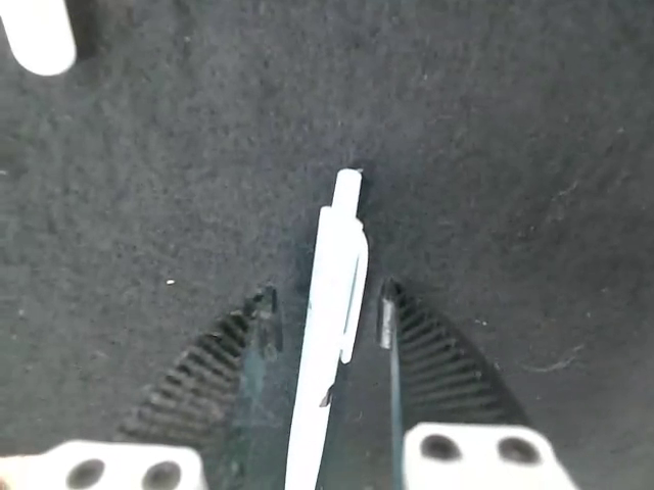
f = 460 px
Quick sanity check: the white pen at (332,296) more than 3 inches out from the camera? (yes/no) Yes
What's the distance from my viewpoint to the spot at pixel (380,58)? Approximately 4.0 inches
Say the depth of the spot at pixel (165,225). Approximately 4.9 inches
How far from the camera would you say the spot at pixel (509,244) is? Approximately 4.9 inches
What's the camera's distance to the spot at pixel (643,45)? Approximately 3.9 inches
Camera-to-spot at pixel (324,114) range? Approximately 4.3 inches
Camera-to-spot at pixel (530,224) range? Approximately 4.7 inches
